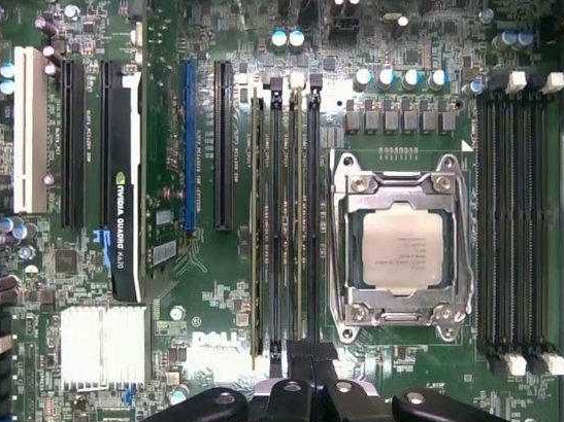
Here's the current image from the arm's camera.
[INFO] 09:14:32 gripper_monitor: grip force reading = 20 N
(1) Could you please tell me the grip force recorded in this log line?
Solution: The recorded grip force is 20 N.
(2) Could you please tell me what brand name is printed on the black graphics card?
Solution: The black graphics card is marked with the name NVIDIA.
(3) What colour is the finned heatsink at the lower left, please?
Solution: White or silver
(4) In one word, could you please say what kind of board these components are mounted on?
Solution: Motherboard
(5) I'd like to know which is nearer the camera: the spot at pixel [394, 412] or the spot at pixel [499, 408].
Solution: The closer one is the spot at pixel [394, 412].
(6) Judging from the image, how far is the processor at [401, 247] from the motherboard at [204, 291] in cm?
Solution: Somewhere around 10.9 cm.
